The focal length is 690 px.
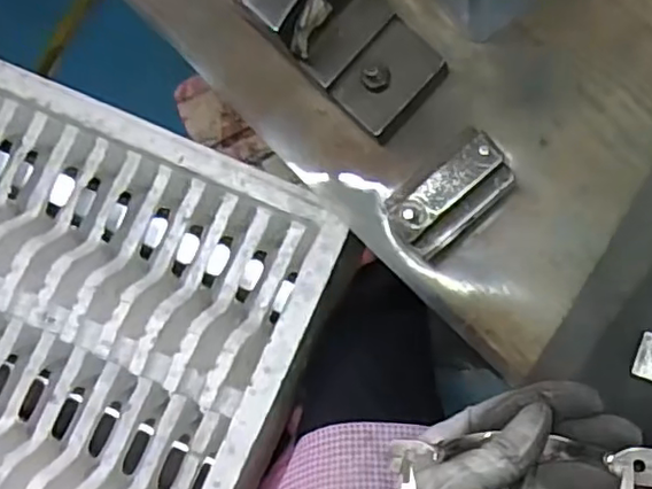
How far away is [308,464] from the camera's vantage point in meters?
0.553

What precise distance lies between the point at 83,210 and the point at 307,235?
216 mm

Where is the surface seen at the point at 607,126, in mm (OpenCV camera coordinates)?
(169, -70, 408)

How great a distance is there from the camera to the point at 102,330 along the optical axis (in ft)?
2.057

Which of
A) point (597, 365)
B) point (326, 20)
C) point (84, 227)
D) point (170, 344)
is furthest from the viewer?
point (84, 227)

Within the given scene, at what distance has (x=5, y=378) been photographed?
2.213 ft

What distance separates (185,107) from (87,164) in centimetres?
25.7

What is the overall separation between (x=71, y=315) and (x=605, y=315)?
45.9cm

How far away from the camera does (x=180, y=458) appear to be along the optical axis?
616 millimetres

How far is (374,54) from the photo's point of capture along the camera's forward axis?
0.428 metres

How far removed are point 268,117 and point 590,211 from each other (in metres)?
0.211

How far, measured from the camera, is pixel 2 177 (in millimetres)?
716

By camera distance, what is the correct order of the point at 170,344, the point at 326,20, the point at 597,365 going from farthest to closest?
the point at 170,344 > the point at 326,20 > the point at 597,365

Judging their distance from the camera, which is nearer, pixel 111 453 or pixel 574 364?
pixel 574 364

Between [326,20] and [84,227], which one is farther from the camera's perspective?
[84,227]

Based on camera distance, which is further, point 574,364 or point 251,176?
point 251,176

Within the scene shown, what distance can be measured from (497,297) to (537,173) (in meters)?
0.080

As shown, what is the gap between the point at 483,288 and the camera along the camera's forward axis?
0.411 meters

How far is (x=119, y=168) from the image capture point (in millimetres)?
692

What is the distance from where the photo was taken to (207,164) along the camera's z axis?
2.081ft

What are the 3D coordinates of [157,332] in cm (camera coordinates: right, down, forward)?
(-14.1, 7.7, 61.1)

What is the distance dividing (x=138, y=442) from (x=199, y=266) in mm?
165

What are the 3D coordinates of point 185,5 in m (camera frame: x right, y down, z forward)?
(-0.090, -0.156, 0.496)
